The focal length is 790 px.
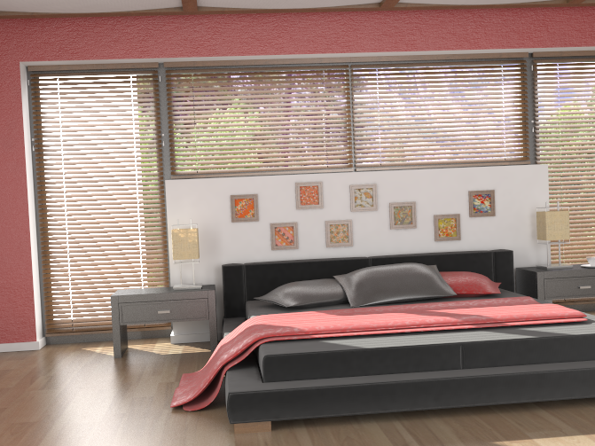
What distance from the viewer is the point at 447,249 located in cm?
596

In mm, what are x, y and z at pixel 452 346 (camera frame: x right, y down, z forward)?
(716, 569, 3618)

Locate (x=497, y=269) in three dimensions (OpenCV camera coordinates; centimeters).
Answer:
(148, 35, 581)

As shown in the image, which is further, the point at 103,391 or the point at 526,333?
the point at 103,391

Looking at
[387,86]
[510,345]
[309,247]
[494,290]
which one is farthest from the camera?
[387,86]

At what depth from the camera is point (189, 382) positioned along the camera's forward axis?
4.34 metres

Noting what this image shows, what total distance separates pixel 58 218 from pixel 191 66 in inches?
60.5

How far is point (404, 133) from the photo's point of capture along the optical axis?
618cm

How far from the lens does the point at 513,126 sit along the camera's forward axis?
6345 mm

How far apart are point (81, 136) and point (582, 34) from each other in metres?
3.94

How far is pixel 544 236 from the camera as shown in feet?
18.9

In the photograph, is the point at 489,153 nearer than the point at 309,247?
No

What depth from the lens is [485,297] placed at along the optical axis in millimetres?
5186

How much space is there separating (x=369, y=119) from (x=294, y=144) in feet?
2.04

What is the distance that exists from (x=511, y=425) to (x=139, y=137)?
3706mm

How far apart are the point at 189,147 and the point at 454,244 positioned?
85.1 inches

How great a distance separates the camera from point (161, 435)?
3414 millimetres

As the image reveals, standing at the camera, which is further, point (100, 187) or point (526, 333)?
point (100, 187)

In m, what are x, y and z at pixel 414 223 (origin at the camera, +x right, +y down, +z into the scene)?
(0.88, 0.00, 5.92)

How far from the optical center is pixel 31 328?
5757 mm

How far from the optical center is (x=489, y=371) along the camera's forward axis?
3.53m

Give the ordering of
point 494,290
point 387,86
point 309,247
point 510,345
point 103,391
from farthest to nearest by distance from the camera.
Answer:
1. point 387,86
2. point 309,247
3. point 494,290
4. point 103,391
5. point 510,345

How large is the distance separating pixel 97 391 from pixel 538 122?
4.01 metres
